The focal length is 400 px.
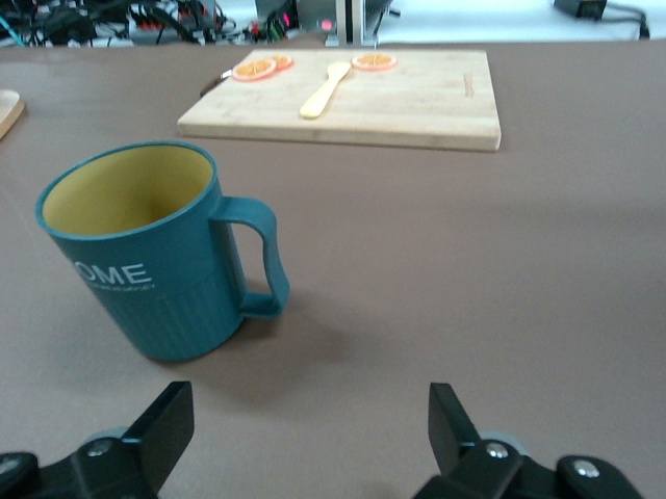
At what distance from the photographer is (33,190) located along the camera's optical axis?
376mm

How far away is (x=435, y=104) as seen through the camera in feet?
1.38

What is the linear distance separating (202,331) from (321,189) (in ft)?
0.56

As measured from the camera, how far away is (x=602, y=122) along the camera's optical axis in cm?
40.6

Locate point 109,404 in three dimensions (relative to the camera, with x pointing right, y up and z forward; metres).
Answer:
(-0.120, -0.080, 0.213)

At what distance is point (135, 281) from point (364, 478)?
5.33 inches

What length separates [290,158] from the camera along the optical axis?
38.8 cm

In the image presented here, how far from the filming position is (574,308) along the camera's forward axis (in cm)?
24.0

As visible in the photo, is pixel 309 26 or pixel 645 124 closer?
pixel 645 124

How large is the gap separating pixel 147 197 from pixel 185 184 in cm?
2.7

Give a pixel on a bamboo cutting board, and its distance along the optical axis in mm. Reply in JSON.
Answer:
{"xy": [416, 99], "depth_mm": 433}

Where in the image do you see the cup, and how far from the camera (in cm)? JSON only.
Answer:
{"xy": [142, 250], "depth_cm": 17.0}

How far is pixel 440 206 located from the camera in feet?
1.05

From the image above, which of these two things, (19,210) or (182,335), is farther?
(19,210)

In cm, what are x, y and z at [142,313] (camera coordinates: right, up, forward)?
(-9.5, -2.9, 19.7)

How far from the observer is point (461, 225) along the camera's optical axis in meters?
0.30

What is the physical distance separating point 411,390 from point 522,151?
272 millimetres

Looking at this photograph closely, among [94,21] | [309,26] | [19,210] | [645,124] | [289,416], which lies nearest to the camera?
[289,416]

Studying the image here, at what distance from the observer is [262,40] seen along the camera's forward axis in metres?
0.71
